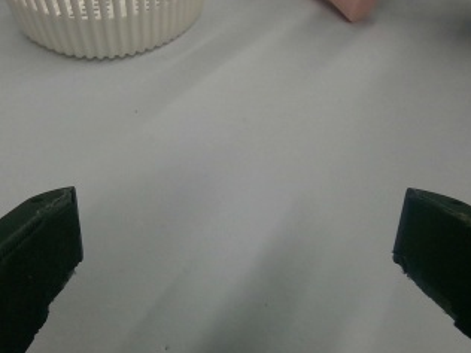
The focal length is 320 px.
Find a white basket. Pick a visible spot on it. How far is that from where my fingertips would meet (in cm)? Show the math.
Where the fingertips would meet: pixel (236, 198), depth ≈ 11.4 cm
White basket: pixel (117, 27), depth ≈ 20.6 cm
Ahead = object depth - fingertip depth = 20.6 - 11.4 = 9.2 cm
Right of the fingertips ≈ -6.8 cm
Down from the fingertips ≈ -10.3 cm
Total distance = √(ahead² + right² + down²) = √(9.2² + (-6.8)² + (-10.3)²) = 15.4 cm
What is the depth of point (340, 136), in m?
0.207
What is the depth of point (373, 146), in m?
0.204
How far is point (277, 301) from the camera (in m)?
0.142
